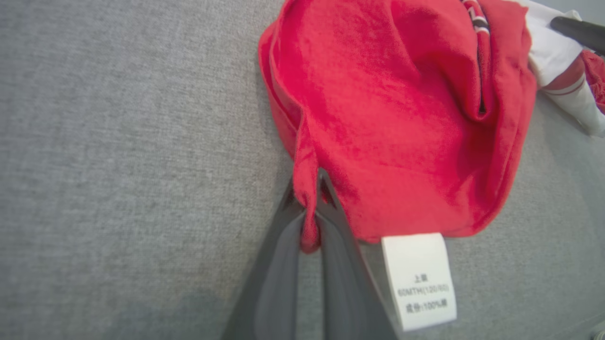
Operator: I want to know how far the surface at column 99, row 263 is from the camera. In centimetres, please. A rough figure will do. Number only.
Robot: 7
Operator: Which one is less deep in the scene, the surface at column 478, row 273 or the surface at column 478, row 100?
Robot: surface at column 478, row 273
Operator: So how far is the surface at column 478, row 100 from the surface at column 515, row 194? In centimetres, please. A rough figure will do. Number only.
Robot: 7
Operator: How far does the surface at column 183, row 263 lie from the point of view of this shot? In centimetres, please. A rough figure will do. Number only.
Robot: 7
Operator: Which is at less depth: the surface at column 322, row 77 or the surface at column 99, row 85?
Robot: surface at column 99, row 85
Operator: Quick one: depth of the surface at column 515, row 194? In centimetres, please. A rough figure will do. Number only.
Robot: 15
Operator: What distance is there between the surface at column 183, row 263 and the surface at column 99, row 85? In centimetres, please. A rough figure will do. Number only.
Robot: 7
